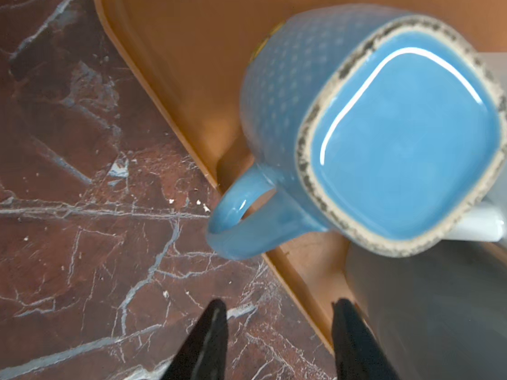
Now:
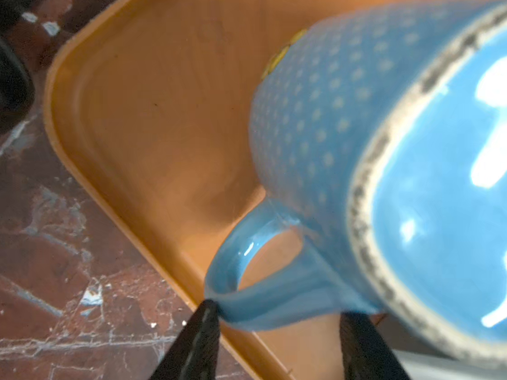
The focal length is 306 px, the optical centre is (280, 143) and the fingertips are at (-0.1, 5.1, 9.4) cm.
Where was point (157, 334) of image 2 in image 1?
[174, 209]
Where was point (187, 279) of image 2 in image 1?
[207, 159]
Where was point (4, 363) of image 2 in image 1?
[37, 222]
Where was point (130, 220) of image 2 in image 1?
[161, 98]
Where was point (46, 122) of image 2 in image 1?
out of view
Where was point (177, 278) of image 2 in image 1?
[201, 157]
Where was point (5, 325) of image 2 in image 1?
[40, 187]
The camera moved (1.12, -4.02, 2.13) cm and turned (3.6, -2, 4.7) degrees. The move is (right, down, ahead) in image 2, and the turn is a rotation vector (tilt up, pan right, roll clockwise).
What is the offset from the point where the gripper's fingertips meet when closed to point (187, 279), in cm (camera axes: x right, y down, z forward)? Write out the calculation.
Match in image 1: (207, 159)
Lens distortion: small
Corrected for the turn = (207, 159) rotated by (-3.6, 2, -4.7) degrees = (220, 184)
Disparity in y = 184 − 279 = -95 px
Pixels from centre = 184 − 143 = 41 px
Depth = (focal length × move down − pixels from centre × move ahead) / disparity = (306 × (-4.02) − 41 × 2.13) / (-95) = (-1230.12 − 87.33) / (-95) = -1317.45 / (-95) = 13.9 cm
Right of the camera ≈ -4.3 cm
Down from the camera ≈ 5.8 cm
From the fingertips = (right, down, depth) − fingertips = (-4.3, 5.8, 13.9) − (-0.1, 5.1, 9.4) = (-4.2, 0.7, 4.5) cm
Would the fingertips close on that exact spot? no
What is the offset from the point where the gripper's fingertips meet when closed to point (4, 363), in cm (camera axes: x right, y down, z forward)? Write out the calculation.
Match in image 1: (37, 222)
Lens distortion: small
Corrected for the turn = (37, 222) rotated by (-3.6, 2, -4.7) degrees = (57, 260)
Disparity in y = 260 − 363 = -103 px
Pixels from centre = 260 − 143 = 117 px
Depth = (focal length × move down − pixels from centre × move ahead) / disparity = (306 × (-4.02) − 117 × 2.13) / (-103) = (-1230.12 − 249.21) / (-103) = -1479.33 / (-103) = 14.4 cm
Right of the camera ≈ -13.0 cm
Down from the camera ≈ 9.8 cm
From the fingertips = (right, down, depth) − fingertips = (-13.0, 9.8, 14.4) − (-0.1, 5.1, 9.4) = (-12.9, 4.7, 5.0) cm
Would the fingertips close on that exact spot? no
